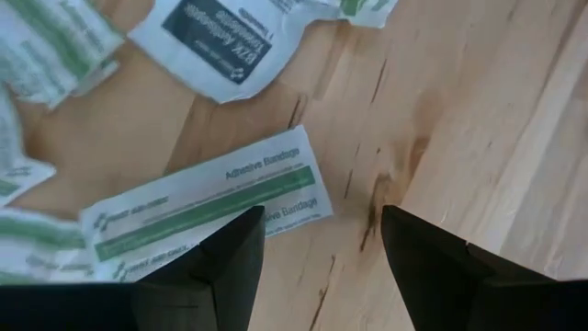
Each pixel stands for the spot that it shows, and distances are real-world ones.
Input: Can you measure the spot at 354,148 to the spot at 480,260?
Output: approx. 5.9cm
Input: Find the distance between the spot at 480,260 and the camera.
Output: approx. 6.5cm
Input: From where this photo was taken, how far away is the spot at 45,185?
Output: approx. 10.7cm
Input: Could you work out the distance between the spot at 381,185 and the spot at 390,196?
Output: approx. 0.5cm
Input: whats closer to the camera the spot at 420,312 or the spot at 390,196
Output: the spot at 420,312
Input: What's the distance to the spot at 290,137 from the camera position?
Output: approx. 11.1cm
